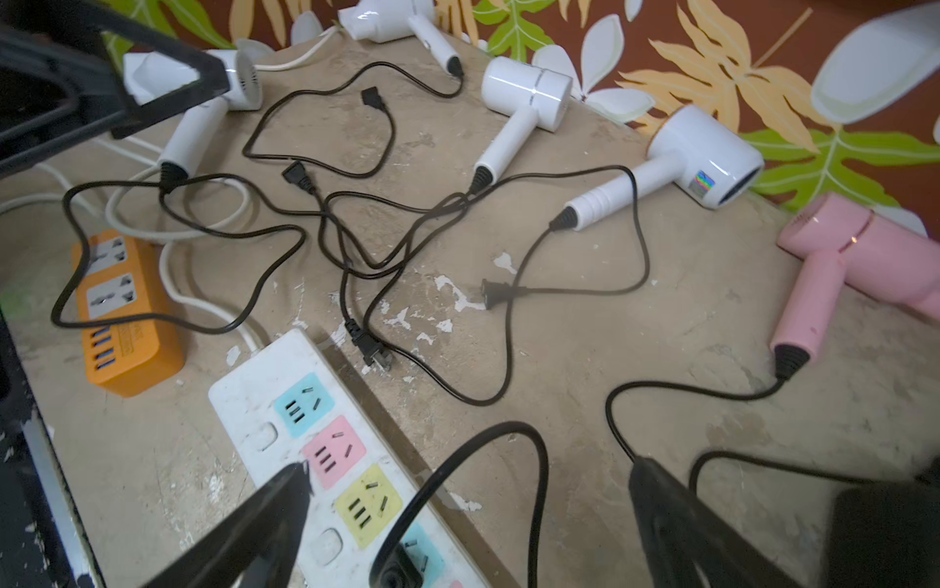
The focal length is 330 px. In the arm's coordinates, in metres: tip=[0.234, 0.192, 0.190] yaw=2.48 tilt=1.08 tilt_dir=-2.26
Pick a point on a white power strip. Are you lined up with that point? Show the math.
White power strip: pixel (289, 411)
Where the gripper would land if lowered straight down: (453, 518)
Offset right in the picture ≈ -0.125 m
Offset up in the picture ≈ 0.058 m
Picture right, in the arm's axes = (cos(yaw), sin(yaw)) = (cos(2.48), sin(2.48)) = (-0.789, 0.614)
Picture up, in the arm's axes = (-sin(yaw), cos(yaw)) = (-0.614, -0.789)
Move = offset right * picture right + offset up * picture up = -0.125 * (-0.789, 0.614) + 0.058 * (-0.614, -0.789) = (0.063, -0.123) m
Target = tip + move = (0.234, 0.192) + (0.063, -0.123) = (0.297, 0.069) m
Distance to move = sqrt(0.063^2 + (-0.123)^2) = 0.138 m
Lined up (within 0.02 m)? 0.138 >= 0.02, so no
